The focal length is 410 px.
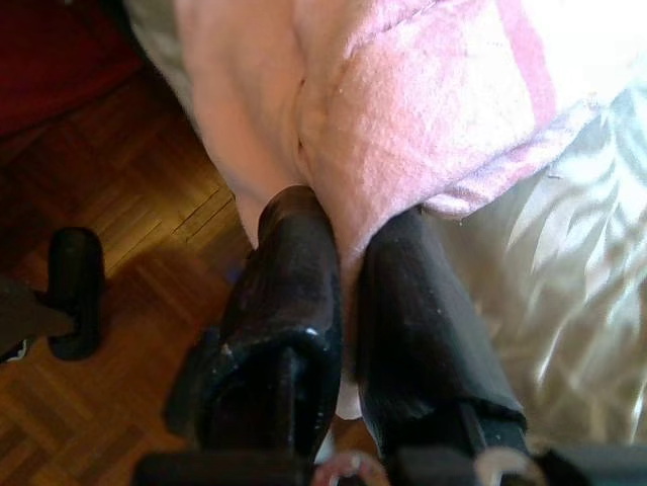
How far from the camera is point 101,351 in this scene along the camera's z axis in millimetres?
693

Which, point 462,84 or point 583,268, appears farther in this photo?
point 583,268

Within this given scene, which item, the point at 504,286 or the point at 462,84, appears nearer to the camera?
the point at 462,84

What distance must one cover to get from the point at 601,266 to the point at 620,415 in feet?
0.36

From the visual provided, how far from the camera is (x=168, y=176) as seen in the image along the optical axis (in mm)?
708

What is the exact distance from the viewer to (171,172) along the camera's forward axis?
27.90 inches

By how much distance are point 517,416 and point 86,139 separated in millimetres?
800

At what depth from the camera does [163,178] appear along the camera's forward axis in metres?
0.71

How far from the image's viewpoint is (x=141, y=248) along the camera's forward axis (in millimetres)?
704

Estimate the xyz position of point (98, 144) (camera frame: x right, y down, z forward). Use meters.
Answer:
(-0.388, -0.168, 0.702)

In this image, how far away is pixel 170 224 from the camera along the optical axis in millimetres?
708

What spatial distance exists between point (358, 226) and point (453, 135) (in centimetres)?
2.1

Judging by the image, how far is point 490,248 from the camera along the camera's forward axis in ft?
0.83

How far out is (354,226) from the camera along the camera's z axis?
62mm

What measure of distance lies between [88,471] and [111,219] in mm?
437

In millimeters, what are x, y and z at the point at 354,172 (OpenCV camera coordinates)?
(5, -10, 62)

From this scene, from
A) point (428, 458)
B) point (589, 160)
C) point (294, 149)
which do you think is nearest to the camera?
point (428, 458)

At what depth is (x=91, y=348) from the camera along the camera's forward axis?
2.269ft

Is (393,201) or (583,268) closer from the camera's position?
(393,201)

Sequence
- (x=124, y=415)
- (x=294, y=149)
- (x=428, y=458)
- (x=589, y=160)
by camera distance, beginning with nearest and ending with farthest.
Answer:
(x=428, y=458)
(x=294, y=149)
(x=589, y=160)
(x=124, y=415)

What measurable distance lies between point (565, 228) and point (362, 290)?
0.23m

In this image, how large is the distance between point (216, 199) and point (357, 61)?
0.68 m

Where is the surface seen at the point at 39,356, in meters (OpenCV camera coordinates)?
(-0.479, 0.200, 0.687)
